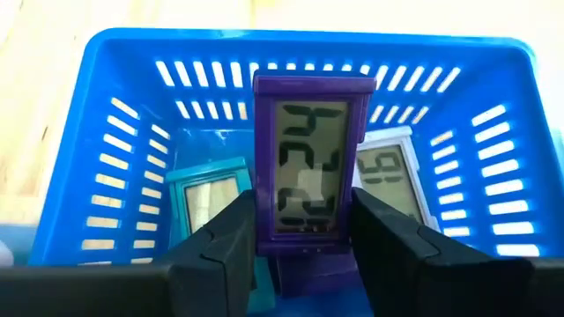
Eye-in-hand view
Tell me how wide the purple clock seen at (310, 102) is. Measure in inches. 1.2 inches
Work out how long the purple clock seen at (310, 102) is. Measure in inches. 2.3 inches
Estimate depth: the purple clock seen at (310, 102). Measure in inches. 3.2 inches
